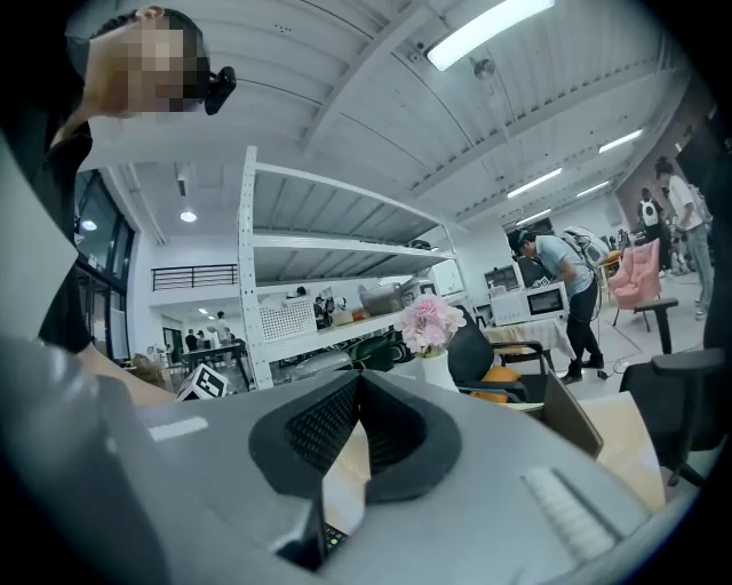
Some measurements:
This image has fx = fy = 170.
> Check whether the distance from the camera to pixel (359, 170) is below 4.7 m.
Yes.
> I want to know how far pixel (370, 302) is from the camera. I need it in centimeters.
151.7 cm.
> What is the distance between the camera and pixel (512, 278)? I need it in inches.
147.1 in.
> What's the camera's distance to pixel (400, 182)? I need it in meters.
2.490 m.
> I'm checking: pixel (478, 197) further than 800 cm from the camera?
No.
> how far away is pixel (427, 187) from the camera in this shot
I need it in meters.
2.501 m.
